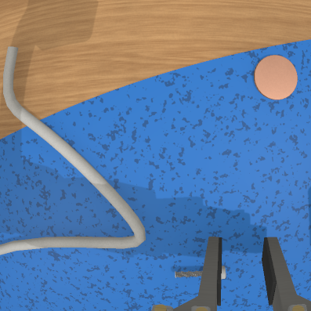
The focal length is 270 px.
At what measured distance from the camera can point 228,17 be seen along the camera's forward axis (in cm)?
11.4

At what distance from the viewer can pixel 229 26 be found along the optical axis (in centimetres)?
11.5

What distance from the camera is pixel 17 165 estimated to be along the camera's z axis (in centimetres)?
13.9

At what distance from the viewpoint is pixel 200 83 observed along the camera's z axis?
0.121m

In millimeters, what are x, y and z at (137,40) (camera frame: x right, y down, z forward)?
(-11, -55, 121)

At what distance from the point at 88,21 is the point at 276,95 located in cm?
10.1

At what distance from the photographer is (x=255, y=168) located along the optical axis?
12.5 cm

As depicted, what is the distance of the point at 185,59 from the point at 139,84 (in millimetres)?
25

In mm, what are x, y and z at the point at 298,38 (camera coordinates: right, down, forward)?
(69, -61, 111)

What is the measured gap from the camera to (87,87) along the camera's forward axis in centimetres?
12.8

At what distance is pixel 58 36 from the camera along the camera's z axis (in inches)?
4.92

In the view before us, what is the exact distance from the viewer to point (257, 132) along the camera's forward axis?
0.399 feet

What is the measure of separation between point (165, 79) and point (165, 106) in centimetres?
1.3

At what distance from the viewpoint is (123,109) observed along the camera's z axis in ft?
0.417

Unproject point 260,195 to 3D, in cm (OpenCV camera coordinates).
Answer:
(5.3, 2.1, 12.7)
